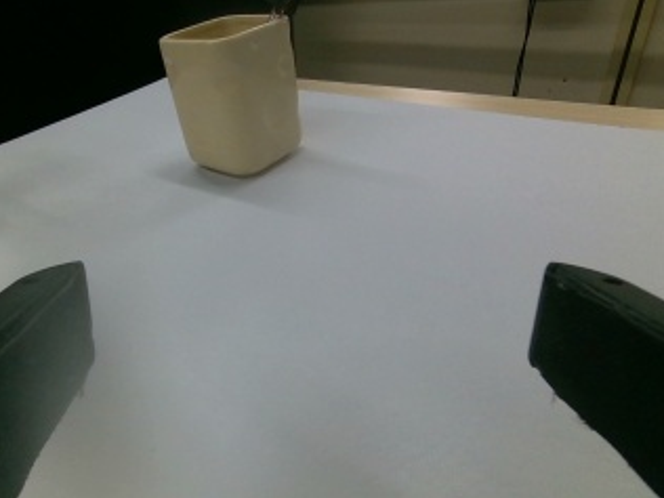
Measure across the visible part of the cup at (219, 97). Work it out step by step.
Physical span ≈ 9.8 cm
Edge pixels: (177, 109), (295, 76)
Span in pixels = √((295 − 177)² + (109 − 76)²) = 123 px
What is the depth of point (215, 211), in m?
0.341
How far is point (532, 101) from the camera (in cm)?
46.6
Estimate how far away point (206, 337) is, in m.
0.235
